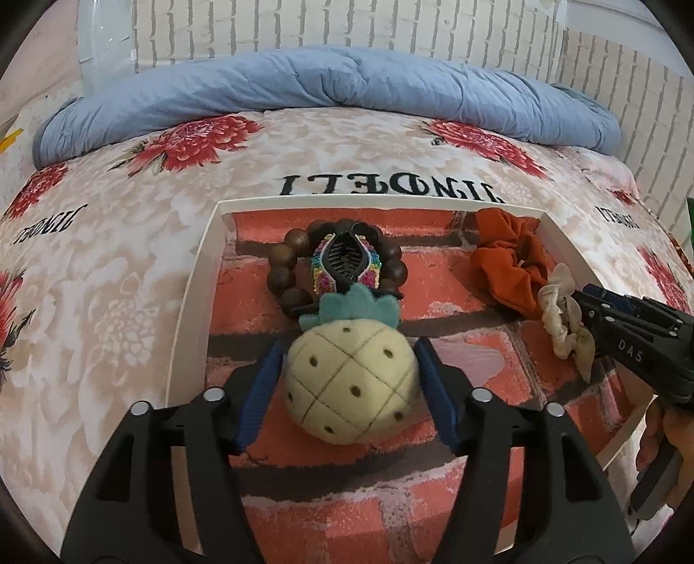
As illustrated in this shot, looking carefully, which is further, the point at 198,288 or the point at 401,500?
the point at 198,288

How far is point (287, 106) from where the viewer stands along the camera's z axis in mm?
487

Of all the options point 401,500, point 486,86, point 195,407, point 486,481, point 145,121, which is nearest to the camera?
point 486,481

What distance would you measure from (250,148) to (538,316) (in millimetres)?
392

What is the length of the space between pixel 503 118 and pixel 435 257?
59.7 centimetres

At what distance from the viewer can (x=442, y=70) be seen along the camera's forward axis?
510mm

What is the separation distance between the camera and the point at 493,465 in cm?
4.4

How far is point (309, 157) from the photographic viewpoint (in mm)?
313

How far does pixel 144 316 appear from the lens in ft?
0.477

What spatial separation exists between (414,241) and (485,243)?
59mm

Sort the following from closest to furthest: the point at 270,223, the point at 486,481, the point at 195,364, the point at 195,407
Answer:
1. the point at 486,481
2. the point at 195,407
3. the point at 195,364
4. the point at 270,223

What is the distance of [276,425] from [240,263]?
115 millimetres

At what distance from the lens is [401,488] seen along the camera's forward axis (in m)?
0.098

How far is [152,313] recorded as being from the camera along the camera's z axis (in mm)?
148

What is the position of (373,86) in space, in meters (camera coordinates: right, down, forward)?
(0.058, -0.408, 0.471)

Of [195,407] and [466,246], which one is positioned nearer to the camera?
[195,407]

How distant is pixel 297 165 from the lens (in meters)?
0.297

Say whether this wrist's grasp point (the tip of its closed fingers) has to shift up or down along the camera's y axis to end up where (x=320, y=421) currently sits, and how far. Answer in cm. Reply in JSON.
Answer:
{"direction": "down", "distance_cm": 2.1}

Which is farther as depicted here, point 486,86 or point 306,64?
point 486,86

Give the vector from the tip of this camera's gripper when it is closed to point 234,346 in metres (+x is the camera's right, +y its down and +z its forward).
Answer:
(-0.065, 0.006, 0.011)

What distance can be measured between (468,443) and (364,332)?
0.061m

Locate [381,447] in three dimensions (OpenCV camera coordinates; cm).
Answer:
(1.7, 8.5, 11.3)

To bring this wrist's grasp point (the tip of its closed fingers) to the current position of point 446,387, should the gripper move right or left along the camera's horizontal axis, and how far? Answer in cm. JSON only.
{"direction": "right", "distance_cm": 3.3}

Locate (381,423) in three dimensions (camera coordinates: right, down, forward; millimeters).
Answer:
(13, 55, 89)

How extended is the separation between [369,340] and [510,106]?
0.747 metres

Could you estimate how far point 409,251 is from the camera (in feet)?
0.684

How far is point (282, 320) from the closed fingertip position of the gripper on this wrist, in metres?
0.047
